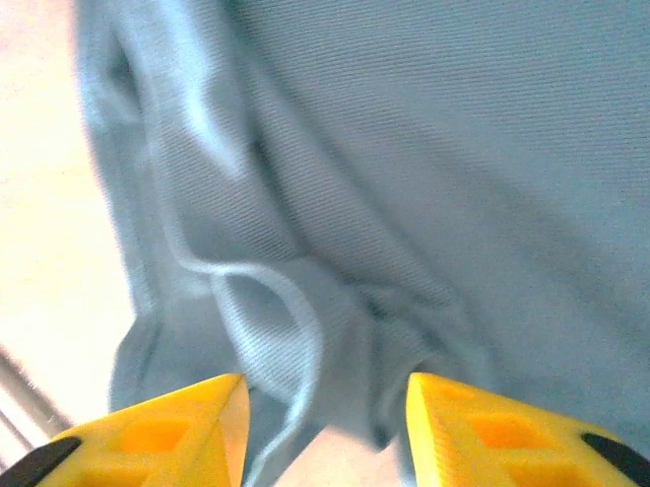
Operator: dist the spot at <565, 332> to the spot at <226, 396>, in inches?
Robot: Approx. 5.0 inches.
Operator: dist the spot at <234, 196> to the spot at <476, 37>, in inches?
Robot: Approx. 4.5 inches.
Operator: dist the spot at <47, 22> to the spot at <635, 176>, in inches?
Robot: Approx. 10.9 inches.
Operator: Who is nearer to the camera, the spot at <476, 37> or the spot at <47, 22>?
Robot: The spot at <476, 37>.
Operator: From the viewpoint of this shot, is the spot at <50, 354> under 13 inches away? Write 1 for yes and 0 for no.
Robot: 1
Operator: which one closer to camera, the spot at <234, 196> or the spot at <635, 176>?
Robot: The spot at <635, 176>.
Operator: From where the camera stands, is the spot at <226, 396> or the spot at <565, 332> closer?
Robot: The spot at <226, 396>.
